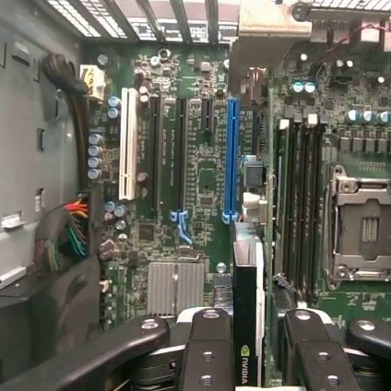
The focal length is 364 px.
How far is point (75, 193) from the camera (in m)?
0.284
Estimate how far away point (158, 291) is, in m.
0.289
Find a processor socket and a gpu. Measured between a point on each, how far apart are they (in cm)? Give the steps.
Processor socket: pixel (368, 226), depth ≈ 29.8 cm
Gpu: pixel (247, 271), depth ≈ 12.7 cm
Difference in the image plane ≈ 10.6 cm
Depth difference = 29.8 − 12.7 = 17.1 cm
Distance = √(difference in the image plane² + depth difference²) = √(10.6² + 17.1²) = 20.1 cm
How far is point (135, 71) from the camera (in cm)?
28.9
